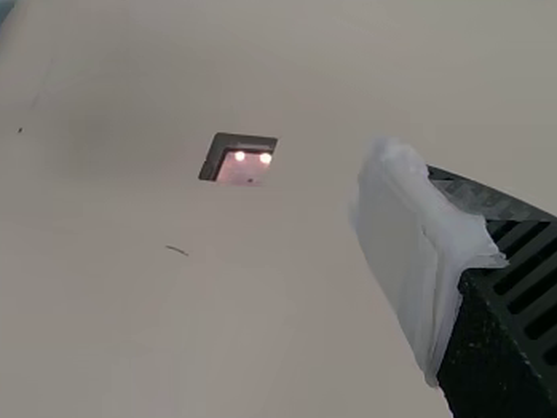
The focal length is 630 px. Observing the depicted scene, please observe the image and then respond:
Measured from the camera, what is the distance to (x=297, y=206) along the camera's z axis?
1.696ft

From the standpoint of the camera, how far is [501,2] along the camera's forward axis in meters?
0.563

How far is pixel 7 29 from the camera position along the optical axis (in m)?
0.741

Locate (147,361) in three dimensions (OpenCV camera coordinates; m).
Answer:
(-0.102, 0.119, 0.484)

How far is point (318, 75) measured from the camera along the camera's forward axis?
0.578m

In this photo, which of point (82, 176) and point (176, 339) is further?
point (82, 176)

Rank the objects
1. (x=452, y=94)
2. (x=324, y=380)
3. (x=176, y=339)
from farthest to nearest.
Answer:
(x=452, y=94) → (x=176, y=339) → (x=324, y=380)

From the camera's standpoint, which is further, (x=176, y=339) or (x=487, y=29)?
(x=487, y=29)

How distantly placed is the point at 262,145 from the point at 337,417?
23.8cm

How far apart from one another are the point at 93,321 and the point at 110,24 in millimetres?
356

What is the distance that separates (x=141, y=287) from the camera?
1.694 feet

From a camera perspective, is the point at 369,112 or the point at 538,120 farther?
the point at 369,112

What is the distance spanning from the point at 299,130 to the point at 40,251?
0.856 feet

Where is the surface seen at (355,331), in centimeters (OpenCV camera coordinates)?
(5.3, 8.6, 45.7)

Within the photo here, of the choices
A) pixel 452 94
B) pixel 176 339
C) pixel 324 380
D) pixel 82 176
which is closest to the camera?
pixel 324 380

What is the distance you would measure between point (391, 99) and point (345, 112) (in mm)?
40

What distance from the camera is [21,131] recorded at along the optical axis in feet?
2.114

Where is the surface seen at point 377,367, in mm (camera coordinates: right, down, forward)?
(66, 108, 441)

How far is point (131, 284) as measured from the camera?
0.521 m

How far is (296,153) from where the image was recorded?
543mm

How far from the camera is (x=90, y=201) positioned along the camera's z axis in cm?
57.5

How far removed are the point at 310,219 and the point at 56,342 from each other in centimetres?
23.5

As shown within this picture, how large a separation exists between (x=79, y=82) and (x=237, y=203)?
0.258 m
